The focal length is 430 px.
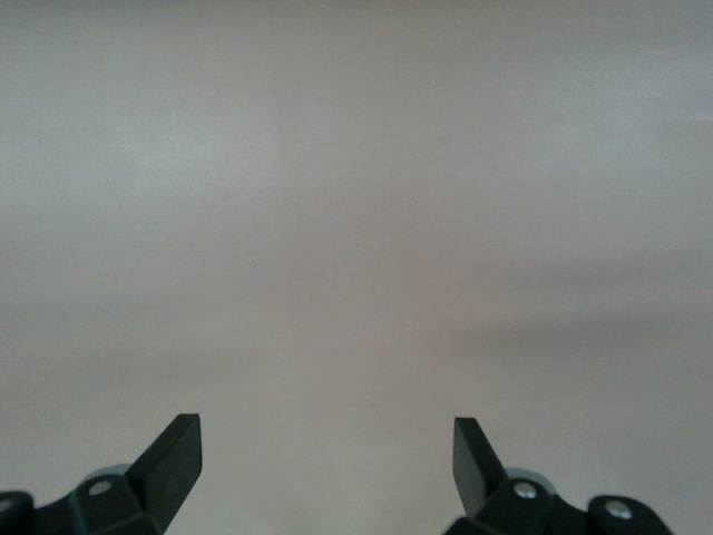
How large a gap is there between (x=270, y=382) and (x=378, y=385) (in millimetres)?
148

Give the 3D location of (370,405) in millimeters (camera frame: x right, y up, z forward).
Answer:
(15, -186, 589)

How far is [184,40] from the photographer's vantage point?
20.17 inches

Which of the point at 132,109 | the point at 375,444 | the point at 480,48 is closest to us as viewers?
the point at 480,48

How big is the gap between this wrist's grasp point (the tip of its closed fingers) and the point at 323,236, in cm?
40.0

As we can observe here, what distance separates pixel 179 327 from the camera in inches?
22.92

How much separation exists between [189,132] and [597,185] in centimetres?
50.4

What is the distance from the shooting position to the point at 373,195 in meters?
0.536

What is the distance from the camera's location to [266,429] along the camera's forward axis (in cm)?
60.5

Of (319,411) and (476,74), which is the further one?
(319,411)

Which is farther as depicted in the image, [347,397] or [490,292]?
[347,397]

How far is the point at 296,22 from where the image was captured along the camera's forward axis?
502 millimetres

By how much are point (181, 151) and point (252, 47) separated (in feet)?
0.503

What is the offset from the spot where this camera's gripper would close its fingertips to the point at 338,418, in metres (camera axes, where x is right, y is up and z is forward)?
(-0.018, -0.147, 0.432)

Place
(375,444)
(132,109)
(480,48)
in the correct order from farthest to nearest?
(375,444), (132,109), (480,48)

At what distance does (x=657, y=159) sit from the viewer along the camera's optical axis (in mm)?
508

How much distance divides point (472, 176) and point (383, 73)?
163 millimetres

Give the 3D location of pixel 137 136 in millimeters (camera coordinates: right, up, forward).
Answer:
(-278, 167, 537)

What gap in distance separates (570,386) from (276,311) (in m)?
0.401

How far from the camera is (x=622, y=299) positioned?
541 mm

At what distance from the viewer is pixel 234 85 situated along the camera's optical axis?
0.519 metres

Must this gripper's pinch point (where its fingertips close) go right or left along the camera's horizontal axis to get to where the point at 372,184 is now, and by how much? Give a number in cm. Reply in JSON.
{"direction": "right", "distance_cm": 2.7}

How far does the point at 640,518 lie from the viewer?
92 millimetres

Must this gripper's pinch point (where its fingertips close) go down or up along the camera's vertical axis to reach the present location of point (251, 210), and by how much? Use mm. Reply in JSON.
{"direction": "up", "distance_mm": 135}

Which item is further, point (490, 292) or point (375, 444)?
point (375, 444)

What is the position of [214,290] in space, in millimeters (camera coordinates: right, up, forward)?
(-192, -28, 570)

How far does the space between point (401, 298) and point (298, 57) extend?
1.048ft
